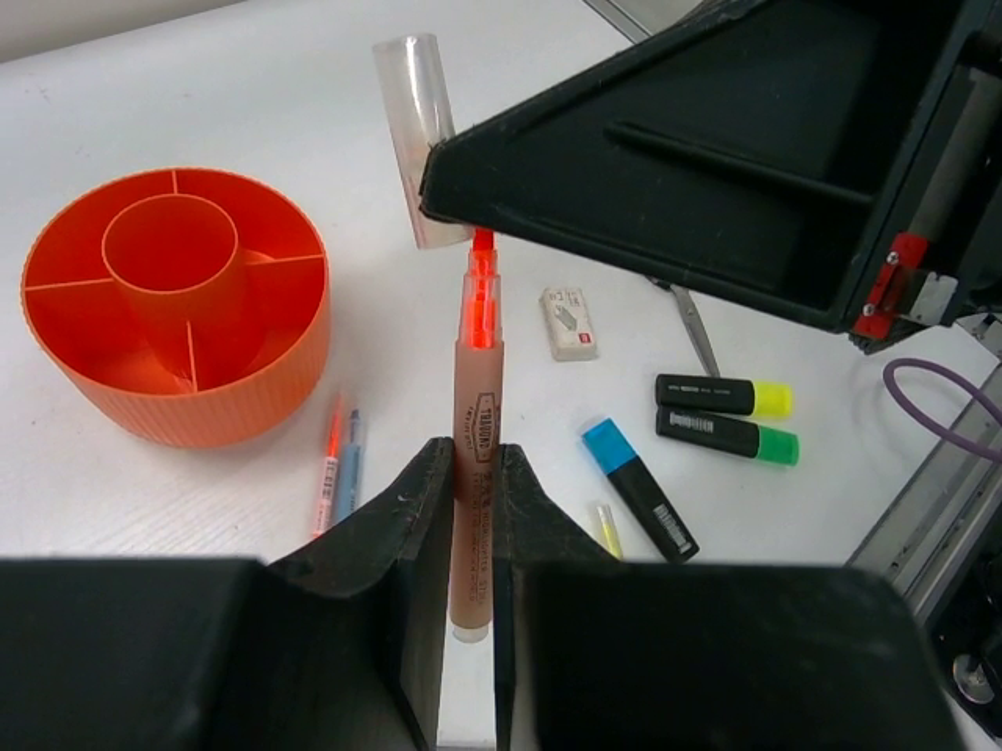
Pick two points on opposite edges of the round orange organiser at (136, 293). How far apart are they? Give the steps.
Physical span ≈ 15.6 cm
Edges: (176, 169), (176, 445)
Span in pixels = 445 - 169 = 276 px
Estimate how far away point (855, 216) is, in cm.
11.0
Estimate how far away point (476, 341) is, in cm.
13.0
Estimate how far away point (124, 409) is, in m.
0.300
